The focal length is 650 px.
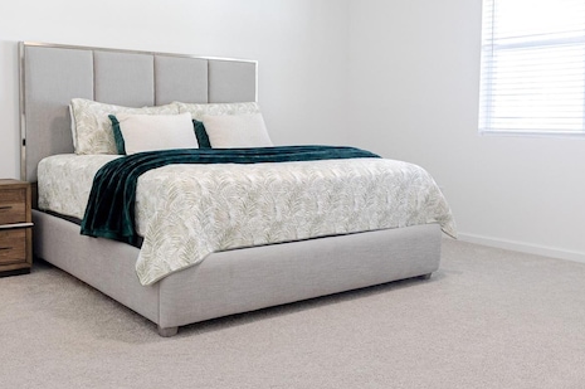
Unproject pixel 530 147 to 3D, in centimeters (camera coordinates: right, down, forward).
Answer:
(173, -34, 473)

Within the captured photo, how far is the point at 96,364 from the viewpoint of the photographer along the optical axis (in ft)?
8.20

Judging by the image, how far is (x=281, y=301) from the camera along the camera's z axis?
3155mm

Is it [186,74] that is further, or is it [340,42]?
[340,42]

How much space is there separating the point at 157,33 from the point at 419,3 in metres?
2.20

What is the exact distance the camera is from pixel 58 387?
7.48 feet

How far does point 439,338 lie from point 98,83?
2.93m

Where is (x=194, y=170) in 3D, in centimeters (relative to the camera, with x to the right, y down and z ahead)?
(-45, -11, 296)

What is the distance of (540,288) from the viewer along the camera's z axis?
3.75m

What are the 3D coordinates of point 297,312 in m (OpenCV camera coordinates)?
(0.02, 0.58, 3.19)

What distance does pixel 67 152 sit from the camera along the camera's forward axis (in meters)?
4.39

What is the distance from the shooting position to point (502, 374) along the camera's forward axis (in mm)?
2467

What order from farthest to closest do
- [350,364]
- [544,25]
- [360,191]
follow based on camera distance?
[544,25], [360,191], [350,364]

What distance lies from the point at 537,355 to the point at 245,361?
118cm

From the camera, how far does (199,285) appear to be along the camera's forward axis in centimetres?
284

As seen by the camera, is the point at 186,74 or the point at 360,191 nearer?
the point at 360,191

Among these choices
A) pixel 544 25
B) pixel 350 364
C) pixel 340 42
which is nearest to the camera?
pixel 350 364

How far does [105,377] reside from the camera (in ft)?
7.80

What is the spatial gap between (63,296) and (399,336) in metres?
1.77

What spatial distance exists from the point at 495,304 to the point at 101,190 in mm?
2093

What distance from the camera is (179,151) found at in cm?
335

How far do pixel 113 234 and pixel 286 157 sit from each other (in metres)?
1.06

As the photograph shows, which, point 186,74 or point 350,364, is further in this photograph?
point 186,74
